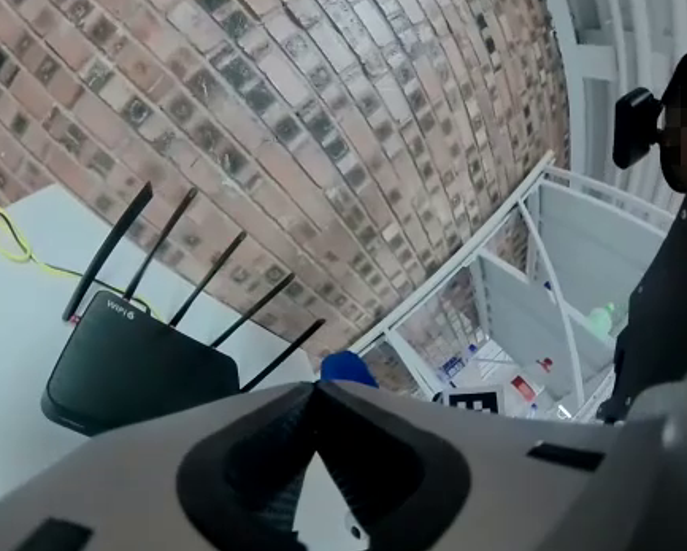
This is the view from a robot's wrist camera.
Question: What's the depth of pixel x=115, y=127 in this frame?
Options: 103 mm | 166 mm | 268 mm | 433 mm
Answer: 268 mm

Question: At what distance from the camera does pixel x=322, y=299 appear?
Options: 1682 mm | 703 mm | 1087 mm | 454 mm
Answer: 703 mm

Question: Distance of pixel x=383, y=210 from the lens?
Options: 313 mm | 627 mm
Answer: 627 mm

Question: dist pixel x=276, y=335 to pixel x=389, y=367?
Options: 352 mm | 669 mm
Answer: 669 mm

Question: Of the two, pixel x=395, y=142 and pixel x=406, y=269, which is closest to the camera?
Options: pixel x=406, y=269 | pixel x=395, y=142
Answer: pixel x=395, y=142

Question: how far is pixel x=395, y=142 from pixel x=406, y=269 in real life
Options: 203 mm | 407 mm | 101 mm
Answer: 407 mm

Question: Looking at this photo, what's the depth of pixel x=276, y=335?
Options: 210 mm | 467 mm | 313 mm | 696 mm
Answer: 696 mm

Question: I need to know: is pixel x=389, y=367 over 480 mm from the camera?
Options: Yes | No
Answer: Yes

